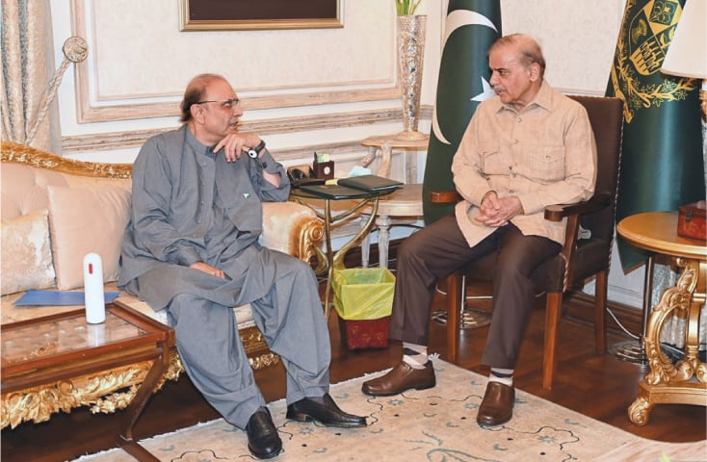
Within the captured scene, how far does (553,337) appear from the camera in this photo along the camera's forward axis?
139 inches

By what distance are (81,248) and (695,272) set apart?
2.15m

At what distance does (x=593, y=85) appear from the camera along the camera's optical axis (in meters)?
4.32

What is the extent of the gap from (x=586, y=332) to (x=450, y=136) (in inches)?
43.0

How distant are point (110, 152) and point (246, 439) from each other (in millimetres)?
1600

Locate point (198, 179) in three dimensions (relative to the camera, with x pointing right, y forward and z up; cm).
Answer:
(-56, 335, 19)

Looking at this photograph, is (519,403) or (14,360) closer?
(14,360)

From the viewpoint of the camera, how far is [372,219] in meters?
4.08

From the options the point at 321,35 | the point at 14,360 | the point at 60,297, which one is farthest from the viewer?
the point at 321,35

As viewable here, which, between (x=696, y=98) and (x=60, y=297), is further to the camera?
(x=696, y=98)

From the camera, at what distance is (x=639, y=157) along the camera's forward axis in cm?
380

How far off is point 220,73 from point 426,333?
5.56 feet

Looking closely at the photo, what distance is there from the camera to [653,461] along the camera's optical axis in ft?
6.36

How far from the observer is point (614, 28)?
13.7 feet

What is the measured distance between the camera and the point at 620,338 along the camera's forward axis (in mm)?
4148

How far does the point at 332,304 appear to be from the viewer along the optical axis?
4129 mm

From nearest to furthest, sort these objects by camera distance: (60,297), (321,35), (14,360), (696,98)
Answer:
(14,360), (60,297), (696,98), (321,35)

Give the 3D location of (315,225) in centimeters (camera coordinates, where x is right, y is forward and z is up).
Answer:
(-15, 354, 2)

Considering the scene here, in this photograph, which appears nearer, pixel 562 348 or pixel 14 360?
pixel 14 360

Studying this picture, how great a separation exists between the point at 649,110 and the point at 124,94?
88.1 inches

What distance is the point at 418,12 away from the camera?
5121 mm

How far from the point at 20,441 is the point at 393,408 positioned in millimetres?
1292

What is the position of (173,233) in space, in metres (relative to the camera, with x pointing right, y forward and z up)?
(-0.63, 3.27, -0.01)
